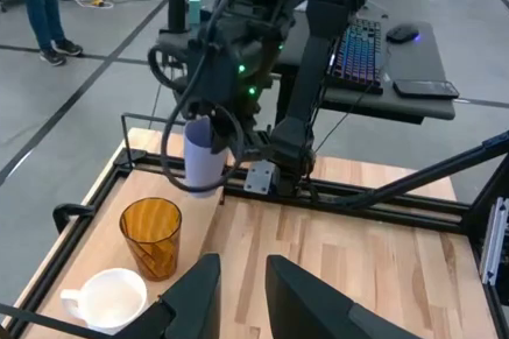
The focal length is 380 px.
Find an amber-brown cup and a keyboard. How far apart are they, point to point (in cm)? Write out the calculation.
Amber-brown cup: pixel (150, 217), depth ≈ 58.0 cm
Keyboard: pixel (354, 73), depth ≈ 98.0 cm
Difference across the image ≈ 59.1 cm
Depth difference = 98.0 - 58.0 = 40.0 cm
Total distance = sqrt(difference across the image^2 + depth difference^2) = sqrt(59.1^2 + 40.0^2) = 71.4 cm
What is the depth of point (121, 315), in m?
0.498
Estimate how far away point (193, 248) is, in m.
0.649
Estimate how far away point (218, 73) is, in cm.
38.7
